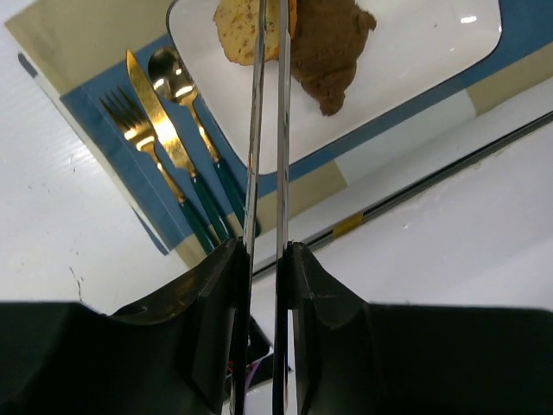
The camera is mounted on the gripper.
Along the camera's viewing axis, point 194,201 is 32.1 centimetres out.
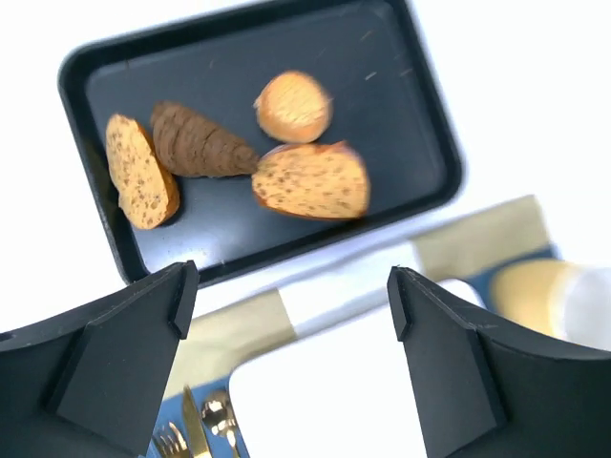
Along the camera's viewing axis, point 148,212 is 31.6 centimetres out.
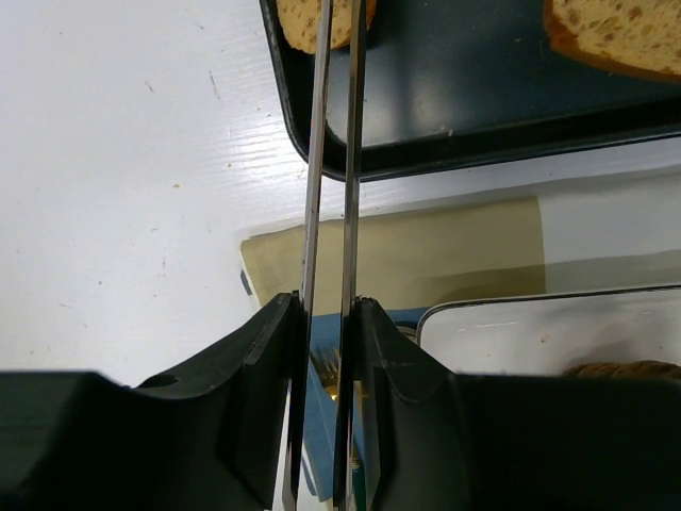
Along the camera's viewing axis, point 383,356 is 9.1 centimetres out.
